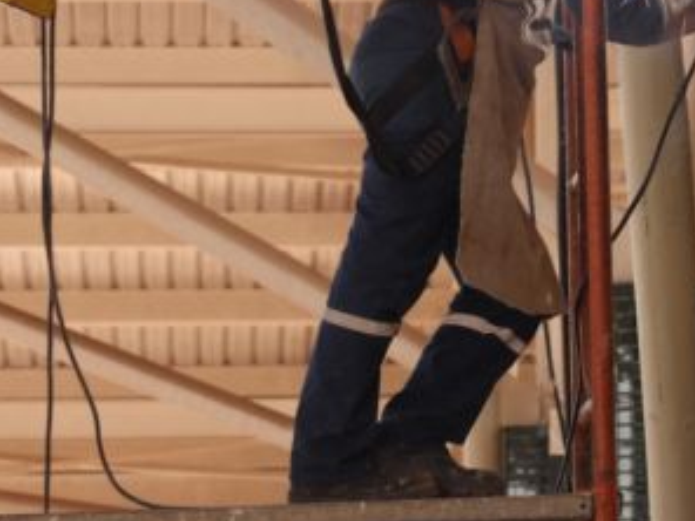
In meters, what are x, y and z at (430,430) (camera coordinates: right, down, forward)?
(0.19, 0.38, 15.23)

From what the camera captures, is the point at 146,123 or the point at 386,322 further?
the point at 146,123

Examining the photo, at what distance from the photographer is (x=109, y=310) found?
2027 inches

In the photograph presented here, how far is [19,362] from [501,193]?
3870 centimetres

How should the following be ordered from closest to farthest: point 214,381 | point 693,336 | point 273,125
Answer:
point 693,336 → point 273,125 → point 214,381

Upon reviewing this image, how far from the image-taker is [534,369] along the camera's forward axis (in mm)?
41006

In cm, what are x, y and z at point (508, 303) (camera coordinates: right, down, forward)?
(35, 10, 1500)

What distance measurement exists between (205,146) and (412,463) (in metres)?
29.2

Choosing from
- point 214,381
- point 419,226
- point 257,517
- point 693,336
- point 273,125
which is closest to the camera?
point 257,517

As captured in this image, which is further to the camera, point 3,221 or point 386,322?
point 3,221

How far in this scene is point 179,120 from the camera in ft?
140

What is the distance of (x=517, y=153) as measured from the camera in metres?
15.5

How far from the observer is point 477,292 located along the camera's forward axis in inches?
602

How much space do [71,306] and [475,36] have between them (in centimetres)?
3681

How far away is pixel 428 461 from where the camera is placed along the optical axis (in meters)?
15.2

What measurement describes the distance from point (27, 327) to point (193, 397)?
9.36 feet

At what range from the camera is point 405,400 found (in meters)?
15.3

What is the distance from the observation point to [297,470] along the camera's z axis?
50.7 feet

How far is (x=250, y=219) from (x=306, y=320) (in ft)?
10.2

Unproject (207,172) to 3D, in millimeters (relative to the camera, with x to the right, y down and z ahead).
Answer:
(-1012, -638, 49411)

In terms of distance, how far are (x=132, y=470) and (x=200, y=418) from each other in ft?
10.5

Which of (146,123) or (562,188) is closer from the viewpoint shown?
(562,188)

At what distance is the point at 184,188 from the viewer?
166ft
